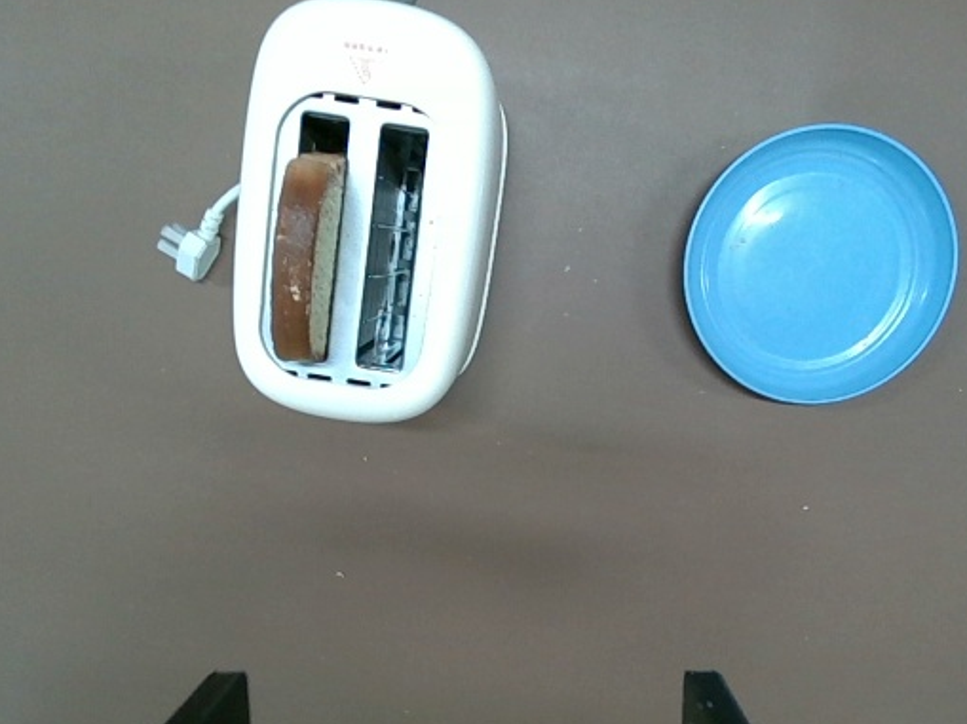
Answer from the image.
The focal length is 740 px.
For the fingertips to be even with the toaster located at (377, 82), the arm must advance 22.8 centimeters.
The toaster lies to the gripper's left.
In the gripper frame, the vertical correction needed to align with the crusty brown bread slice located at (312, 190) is 14.7 centimeters up.
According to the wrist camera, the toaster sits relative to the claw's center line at 20.9 centimeters up.
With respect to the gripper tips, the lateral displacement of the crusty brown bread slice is 8.4 centimeters left.
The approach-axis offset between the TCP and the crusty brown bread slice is 18.8 centimeters.
